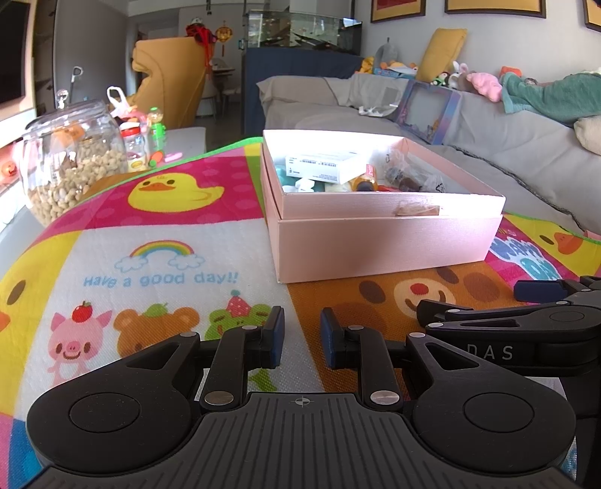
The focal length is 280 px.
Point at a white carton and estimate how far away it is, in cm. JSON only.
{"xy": [327, 167], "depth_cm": 27.3}
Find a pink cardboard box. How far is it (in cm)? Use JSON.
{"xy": [383, 245], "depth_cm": 19.7}
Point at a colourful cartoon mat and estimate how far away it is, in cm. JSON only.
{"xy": [158, 241], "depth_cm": 23.4}
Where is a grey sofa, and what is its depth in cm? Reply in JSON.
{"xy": [488, 151], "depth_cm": 87.9}
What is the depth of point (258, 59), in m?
1.792
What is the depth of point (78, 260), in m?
0.197
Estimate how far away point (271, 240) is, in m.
0.235
